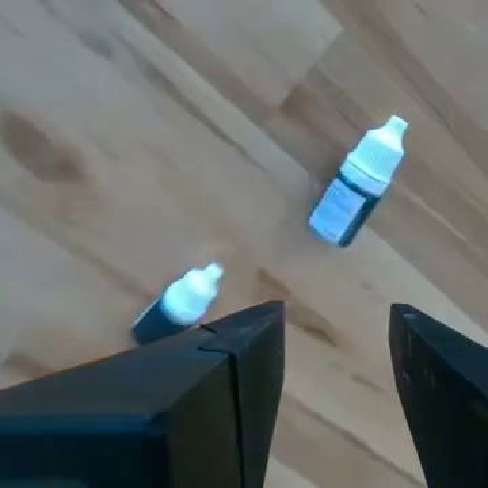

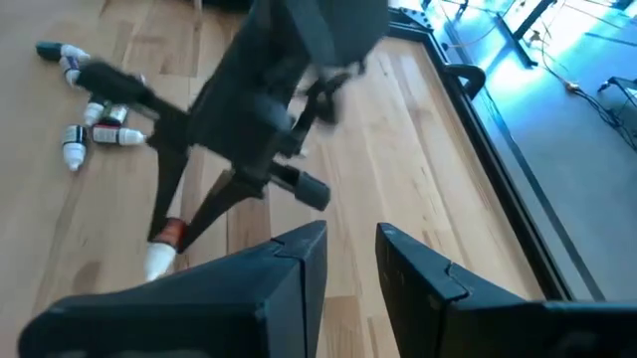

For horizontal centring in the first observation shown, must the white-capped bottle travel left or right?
Left.
